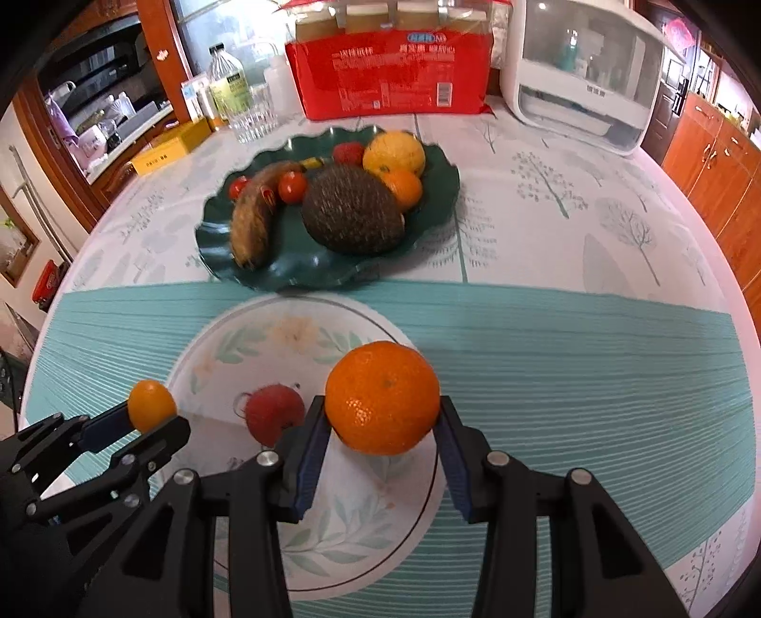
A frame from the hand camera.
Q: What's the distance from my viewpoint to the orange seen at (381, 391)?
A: 10 centimetres.
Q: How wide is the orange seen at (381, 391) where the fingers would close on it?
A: 4 centimetres.
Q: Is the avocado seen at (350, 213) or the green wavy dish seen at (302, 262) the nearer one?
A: The avocado.
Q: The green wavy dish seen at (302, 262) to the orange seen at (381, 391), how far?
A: 14 centimetres.
